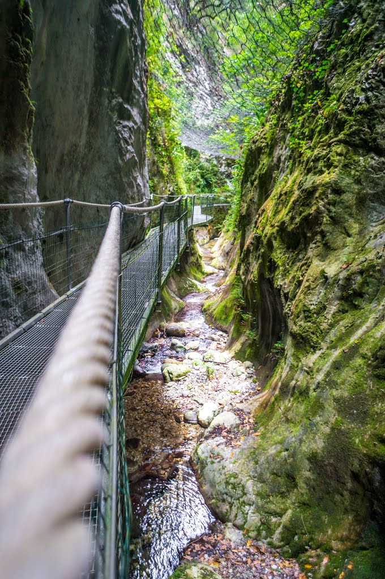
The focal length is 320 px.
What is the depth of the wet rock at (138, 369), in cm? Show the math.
Endpoints: (136, 360), (136, 378)
True size ≈ 28.2 cm
Apparent size = 378 - 360 = 18 px
Distance = focal length · true size / apparent size = 320 · 28.2 / 18 = 501.3 cm
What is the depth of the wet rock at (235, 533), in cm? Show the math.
Endpoints: (224, 529), (243, 541)
True size ≈ 17.8 cm
Apparent size = √((243 - 224)² + (541 - 529)²) = 22 px
Distance = focal length · true size / apparent size = 320 · 17.8 / 22 = 258.9 cm
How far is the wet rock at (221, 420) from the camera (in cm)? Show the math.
Endpoints: (210, 423), (239, 421)
True size ≈ 32.7 cm
Apparent size = √((239 - 210)² + (423 - 421)²) = 29 px
Distance = focal length · true size / apparent size = 320 · 32.7 / 29 = 360.8 cm
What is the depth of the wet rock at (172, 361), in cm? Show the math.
Endpoints: (163, 360), (182, 361)
True size ≈ 33.3 cm
Apparent size = √((182 - 163)² + (361 - 360)²) = 19 px
Distance = focal length · true size / apparent size = 320 · 33.3 / 19 = 560.8 cm
